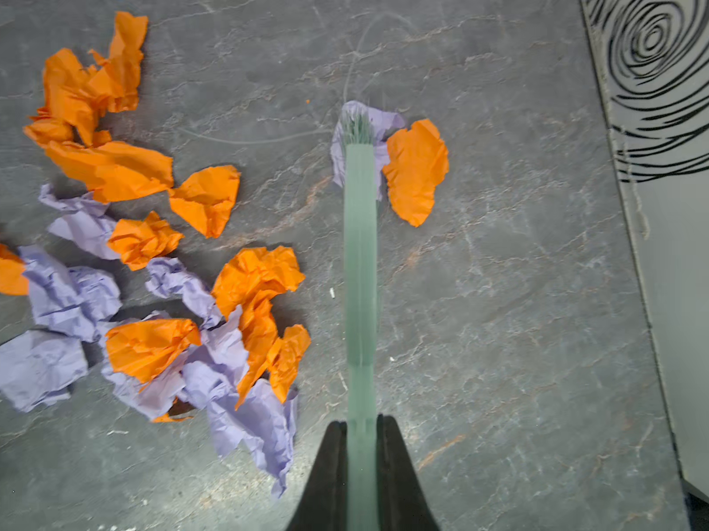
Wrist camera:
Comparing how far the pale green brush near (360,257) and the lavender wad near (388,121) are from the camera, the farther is the lavender wad.
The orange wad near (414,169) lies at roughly 29.1 cm from the camera.
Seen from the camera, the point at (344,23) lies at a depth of 29.8 cm.
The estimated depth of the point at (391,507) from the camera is 6.1 cm.
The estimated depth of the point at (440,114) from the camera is 30.6 cm.
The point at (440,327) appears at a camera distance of 29.1 cm.
